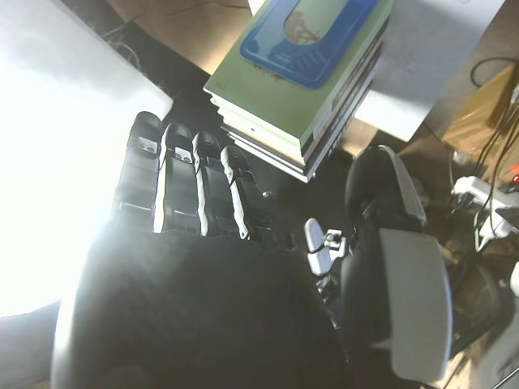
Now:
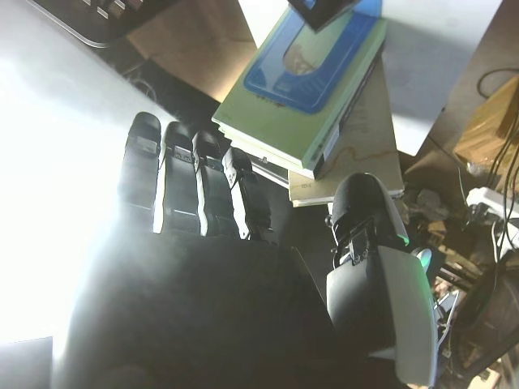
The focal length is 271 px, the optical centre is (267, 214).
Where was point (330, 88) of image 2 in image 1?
[333, 62]
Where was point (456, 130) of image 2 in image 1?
[445, 118]
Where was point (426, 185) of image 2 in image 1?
[410, 172]
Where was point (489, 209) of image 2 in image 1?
[475, 198]
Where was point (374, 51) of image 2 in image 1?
[379, 26]
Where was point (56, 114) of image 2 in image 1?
[27, 77]
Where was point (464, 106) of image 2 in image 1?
[455, 94]
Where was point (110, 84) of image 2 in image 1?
[89, 46]
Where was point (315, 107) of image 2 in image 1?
[316, 81]
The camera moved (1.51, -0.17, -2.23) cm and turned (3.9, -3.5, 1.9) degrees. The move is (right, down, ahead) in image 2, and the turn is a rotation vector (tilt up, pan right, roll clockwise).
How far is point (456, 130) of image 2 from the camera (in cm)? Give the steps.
Same point in image 1: (445, 118)
Lens distortion: small
With the camera's turn undone = (445, 118) rotated by (-3.9, 3.5, -1.9) degrees = (462, 129)
Parallax in x = 462 - 456 = 6 px, too small to triangulate
Estimated depth ≈ 139.7 cm
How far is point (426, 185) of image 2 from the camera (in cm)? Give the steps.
Same point in image 1: (410, 172)
Lens distortion: small
With the camera's turn undone = (410, 172) rotated by (-3.9, 3.5, -1.9) degrees = (429, 184)
Parallax in x = 429 - 426 = 3 px, too small to triangulate
Estimated depth ≈ 221.8 cm
